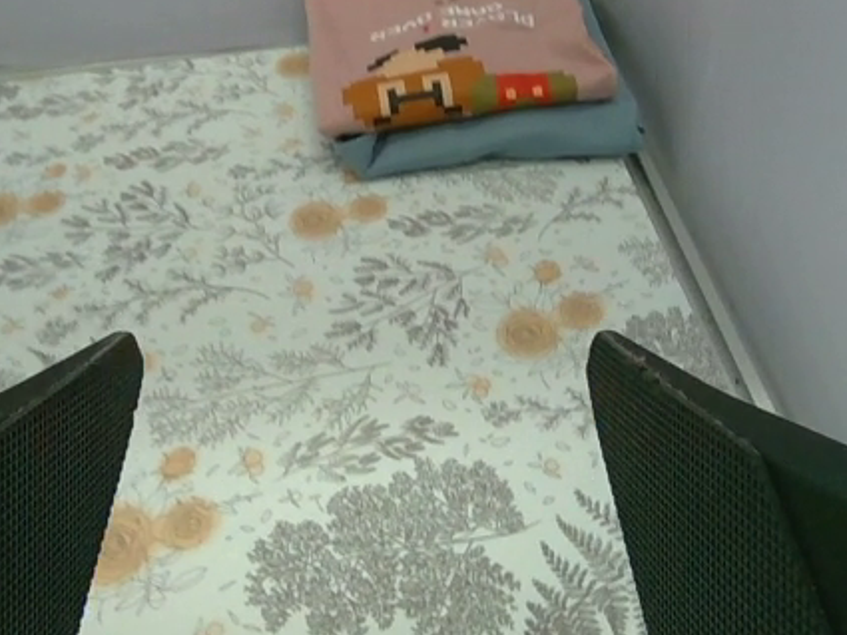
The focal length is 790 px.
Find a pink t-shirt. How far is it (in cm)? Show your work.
Location: (441, 42)
Opposite edges: (311, 58), (585, 28)
Apparent span = √((585 - 311)² + (58 - 28)²) = 276 px
Real span ≈ 22.3 cm
Depth = focal length × real span / apparent span = 790 × 22.3 / 276 = 63.8 cm
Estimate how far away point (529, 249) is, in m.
0.559
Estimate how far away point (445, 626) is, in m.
0.397
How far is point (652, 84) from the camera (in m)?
0.639
